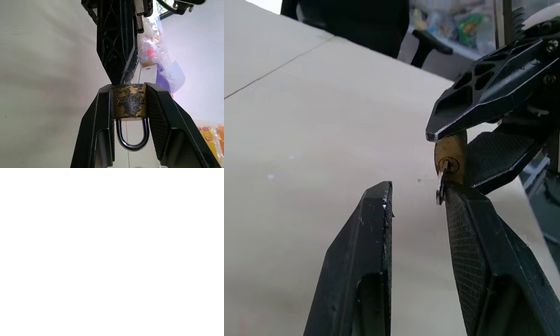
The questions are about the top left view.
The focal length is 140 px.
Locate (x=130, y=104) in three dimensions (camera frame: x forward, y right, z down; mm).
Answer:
(87, 13, 13)

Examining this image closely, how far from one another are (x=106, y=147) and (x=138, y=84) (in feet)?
0.147

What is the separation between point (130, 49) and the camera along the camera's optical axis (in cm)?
9.6

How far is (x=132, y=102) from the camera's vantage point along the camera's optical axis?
0.285ft

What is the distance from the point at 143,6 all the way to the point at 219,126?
0.409 meters

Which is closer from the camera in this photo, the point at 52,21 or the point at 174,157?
the point at 174,157

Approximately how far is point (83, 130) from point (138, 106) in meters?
0.039

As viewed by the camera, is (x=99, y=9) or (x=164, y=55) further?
(x=164, y=55)

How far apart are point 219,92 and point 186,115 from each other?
602 mm

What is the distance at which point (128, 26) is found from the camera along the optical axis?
0.095 metres

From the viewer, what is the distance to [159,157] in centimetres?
6.9

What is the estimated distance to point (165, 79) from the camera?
40.4cm

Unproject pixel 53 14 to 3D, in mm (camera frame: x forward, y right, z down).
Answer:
(201, -83, -101)

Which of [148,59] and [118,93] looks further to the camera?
[148,59]

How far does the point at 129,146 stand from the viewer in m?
0.086

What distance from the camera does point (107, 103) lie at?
0.073 metres

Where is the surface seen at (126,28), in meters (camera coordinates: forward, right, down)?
(0.094, 0.011, -0.037)

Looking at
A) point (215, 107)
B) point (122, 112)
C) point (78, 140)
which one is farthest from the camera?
point (215, 107)

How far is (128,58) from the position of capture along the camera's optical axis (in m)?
0.095

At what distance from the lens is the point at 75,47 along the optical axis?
221 millimetres

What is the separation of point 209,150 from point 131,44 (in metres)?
0.072

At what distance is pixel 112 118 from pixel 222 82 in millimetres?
634

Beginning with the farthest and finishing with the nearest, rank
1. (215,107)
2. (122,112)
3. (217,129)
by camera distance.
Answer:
(215,107), (217,129), (122,112)
